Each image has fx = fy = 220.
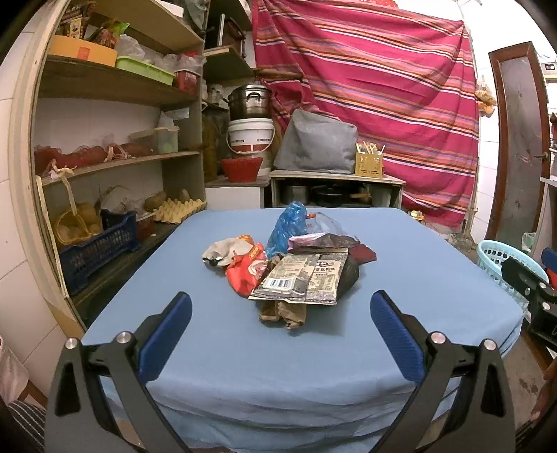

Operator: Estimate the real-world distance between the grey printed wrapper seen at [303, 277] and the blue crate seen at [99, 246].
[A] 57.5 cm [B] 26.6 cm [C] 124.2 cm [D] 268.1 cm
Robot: [A]
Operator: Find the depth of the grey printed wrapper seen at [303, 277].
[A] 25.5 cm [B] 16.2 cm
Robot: [A]
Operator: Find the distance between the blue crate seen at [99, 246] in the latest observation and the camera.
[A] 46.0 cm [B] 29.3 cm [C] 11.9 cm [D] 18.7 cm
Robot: [A]
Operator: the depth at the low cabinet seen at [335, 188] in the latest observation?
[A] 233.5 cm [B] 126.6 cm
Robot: [B]
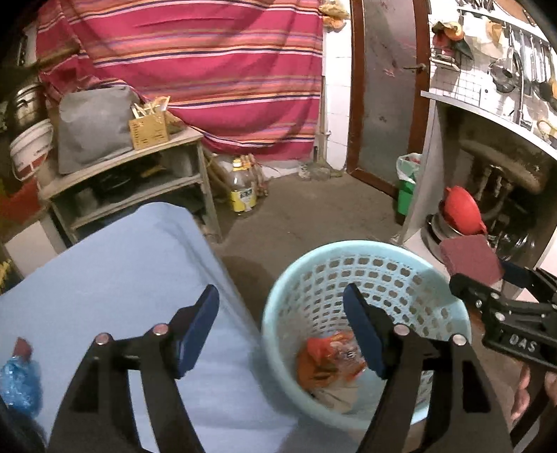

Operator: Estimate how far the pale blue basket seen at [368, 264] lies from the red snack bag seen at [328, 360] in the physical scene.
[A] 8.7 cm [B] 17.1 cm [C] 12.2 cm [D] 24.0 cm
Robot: [B]
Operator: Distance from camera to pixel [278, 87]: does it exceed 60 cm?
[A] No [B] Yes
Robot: [B]
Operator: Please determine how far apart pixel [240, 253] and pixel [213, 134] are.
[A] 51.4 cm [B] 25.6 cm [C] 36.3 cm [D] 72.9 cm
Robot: [D]
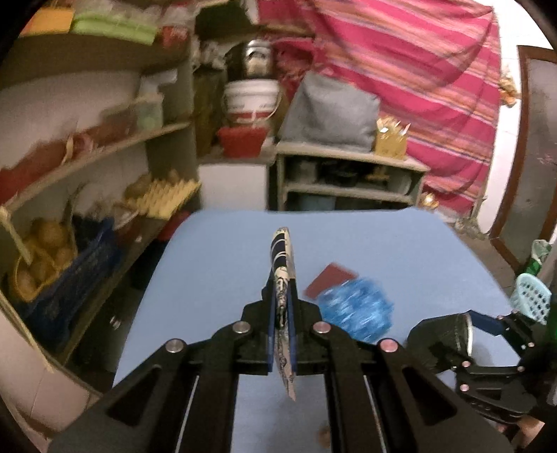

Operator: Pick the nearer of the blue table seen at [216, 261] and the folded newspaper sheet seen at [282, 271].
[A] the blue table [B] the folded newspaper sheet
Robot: [B]
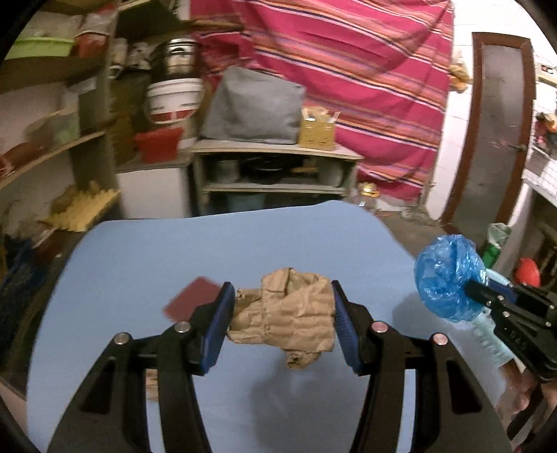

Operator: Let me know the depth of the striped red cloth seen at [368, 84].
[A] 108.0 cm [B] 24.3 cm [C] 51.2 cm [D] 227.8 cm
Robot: [A]
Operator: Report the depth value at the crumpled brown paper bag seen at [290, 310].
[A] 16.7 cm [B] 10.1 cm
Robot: [B]
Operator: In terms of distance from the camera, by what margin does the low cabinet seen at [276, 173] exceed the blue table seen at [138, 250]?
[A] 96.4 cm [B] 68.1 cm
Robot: [B]
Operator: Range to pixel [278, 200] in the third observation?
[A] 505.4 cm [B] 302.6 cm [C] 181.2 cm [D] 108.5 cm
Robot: [D]
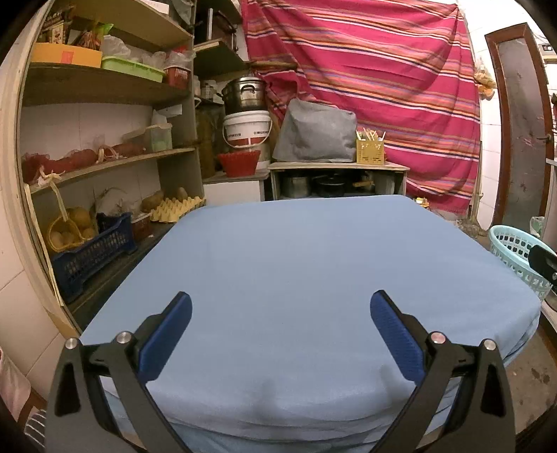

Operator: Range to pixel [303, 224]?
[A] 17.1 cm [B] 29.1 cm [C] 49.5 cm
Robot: [C]
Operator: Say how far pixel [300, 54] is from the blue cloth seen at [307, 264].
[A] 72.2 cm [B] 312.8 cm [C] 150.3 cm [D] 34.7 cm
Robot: [C]
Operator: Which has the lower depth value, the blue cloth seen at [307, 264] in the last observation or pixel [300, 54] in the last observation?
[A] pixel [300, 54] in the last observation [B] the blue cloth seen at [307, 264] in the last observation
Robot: [B]
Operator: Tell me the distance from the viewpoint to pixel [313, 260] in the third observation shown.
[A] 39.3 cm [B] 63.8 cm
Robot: [A]
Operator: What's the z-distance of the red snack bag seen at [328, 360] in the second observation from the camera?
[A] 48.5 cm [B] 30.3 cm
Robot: [B]
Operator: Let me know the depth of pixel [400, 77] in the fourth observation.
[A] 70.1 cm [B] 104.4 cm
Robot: [B]
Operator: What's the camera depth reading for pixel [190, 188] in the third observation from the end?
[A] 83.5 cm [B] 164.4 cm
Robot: [A]
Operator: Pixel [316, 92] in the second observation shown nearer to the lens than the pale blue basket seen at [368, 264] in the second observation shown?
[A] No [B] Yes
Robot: [A]
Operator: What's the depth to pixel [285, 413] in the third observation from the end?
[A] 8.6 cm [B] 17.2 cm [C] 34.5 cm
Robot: [B]
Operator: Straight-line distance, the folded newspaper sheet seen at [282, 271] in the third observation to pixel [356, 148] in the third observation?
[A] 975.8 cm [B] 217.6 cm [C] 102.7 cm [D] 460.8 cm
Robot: [C]
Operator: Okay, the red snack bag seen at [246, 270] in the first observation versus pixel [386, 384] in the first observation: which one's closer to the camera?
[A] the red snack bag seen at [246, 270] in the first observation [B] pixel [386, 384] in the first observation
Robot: [B]
